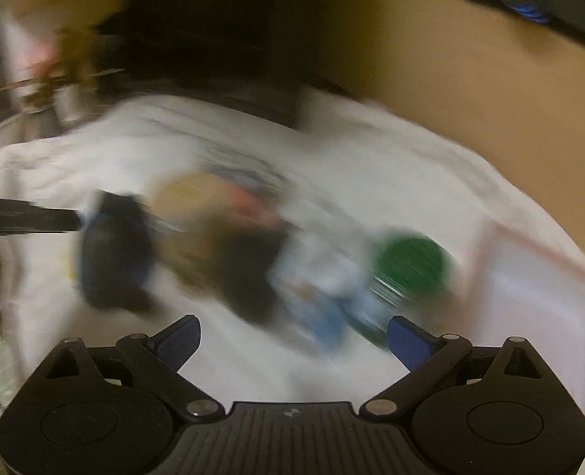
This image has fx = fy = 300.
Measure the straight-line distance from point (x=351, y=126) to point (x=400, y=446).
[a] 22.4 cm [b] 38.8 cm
[b]
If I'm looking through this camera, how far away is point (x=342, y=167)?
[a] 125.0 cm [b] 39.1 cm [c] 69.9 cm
[b]
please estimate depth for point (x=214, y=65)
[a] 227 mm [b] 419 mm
[b]
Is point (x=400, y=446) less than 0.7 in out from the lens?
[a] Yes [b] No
[b]
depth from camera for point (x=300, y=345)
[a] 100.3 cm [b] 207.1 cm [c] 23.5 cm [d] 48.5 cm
[c]
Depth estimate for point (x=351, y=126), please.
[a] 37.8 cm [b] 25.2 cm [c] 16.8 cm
[a]
